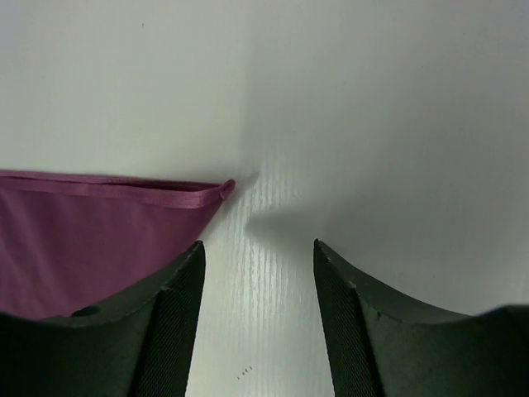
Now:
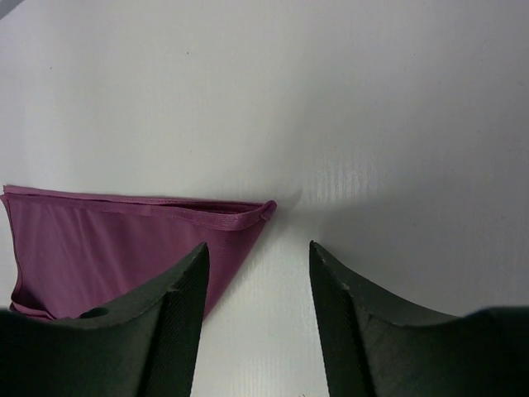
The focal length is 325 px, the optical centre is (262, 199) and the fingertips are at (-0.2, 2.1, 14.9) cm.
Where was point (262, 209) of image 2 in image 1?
[222, 188]
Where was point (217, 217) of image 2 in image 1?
[174, 195]
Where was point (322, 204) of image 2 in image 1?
[280, 186]
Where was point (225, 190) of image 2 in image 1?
[171, 169]
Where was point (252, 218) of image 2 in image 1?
[212, 196]
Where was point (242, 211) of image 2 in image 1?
[200, 189]
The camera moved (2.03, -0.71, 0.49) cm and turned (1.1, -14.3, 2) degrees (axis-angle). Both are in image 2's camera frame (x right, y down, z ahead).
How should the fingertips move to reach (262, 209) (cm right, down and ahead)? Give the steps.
Match in image 1: (222, 188)
Lens distortion: small
Without the rotation = (222, 188) rotated by (-1.1, 14.3, -2) degrees = (303, 194)
Parallax in x = 303 − 262 = 41 px
Pixels from centre = 303 − 262 = 41 px
Depth = (focal length × move right − pixels from centre × move ahead) ÷ parallax = (325 × 2.03 − 41 × 0.49) ÷ 41 = (659.75 − 20.09) ÷ 41 = 639.66 ÷ 41 = 15.6 cm
Right of the camera = (x − centre x) × depth ÷ focal length = (262 − 262) × 15.6 ÷ 325 = 0.0 cm
Down from the camera = (y − centre y) × depth ÷ focal length = (209 − 199) × 15.6 ÷ 325 = 0.5 cm
From the fingertips = (right, down, depth) − fingertips = (0.0, 0.5, 15.6) − (-0.2, 2.1, 14.9) = (0.2, -1.6, 0.7) cm
Between the fingers? no
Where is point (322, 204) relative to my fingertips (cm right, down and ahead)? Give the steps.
Match in image 1: (280, 186)
Lens distortion: small
Without the rotation = (280, 186) rotated by (-1.1, 14.3, -2) degrees = (364, 190)
Parallax in x = 364 − 322 = 42 px
Pixels from centre = 364 − 262 = 102 px
Depth = (focal length × move right − pixels from centre × move ahead) ÷ parallax = (325 × 2.03 − 102 × 0.49) ÷ 42 = (659.75 − 49.98) ÷ 42 = 609.77 ÷ 42 = 14.5 cm
Right of the camera = (x − centre x) × depth ÷ focal length = (322 − 262) × 14.5 ÷ 325 = 2.7 cm
Down from the camera = (y − centre y) × depth ÷ focal length = (204 − 199) × 14.5 ÷ 325 = 0.2 cm
From the fingertips = (right, down, depth) − fingertips = (2.7, 0.2, 14.5) − (-0.2, 2.1, 14.9) = (2.9, -1.9, -0.4) cm
Between the fingers? maybe
